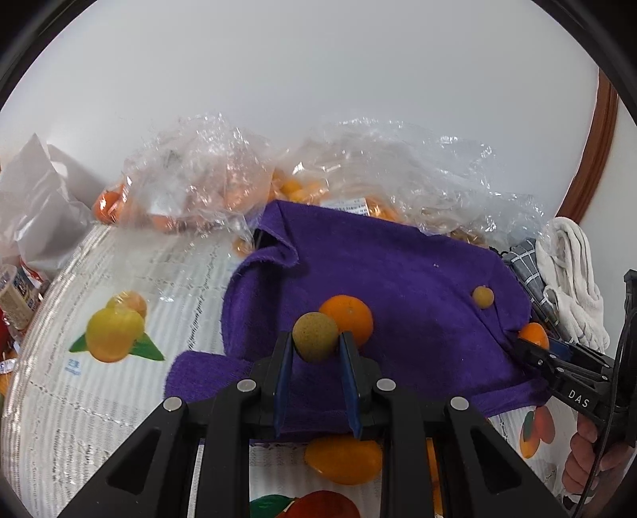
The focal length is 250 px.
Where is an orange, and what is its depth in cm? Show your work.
Pixel: (350, 313)
Edges: (331, 297), (370, 336)
Span in the image = sqrt((370 - 331)**2 + (336 - 297)**2) = 55 px
Physical span ~ 3.7 cm
Depth = focal length * physical span / span in the image = 250 * 3.7 / 55 = 16.8 cm
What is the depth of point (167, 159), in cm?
20.0
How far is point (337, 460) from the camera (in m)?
0.096
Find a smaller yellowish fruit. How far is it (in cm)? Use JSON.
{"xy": [133, 301], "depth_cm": 15.8}
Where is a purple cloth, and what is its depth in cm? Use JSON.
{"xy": [432, 340], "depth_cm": 19.2}
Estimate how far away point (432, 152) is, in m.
0.273
